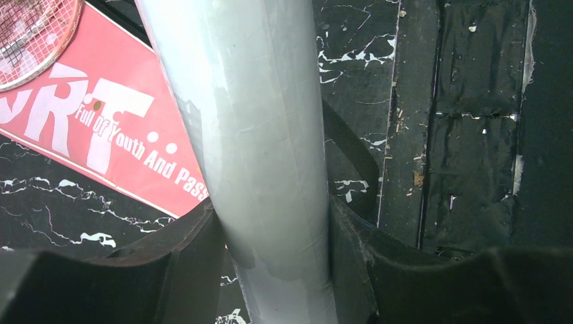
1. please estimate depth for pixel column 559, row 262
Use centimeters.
3.3
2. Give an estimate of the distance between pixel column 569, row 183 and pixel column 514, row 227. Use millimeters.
50
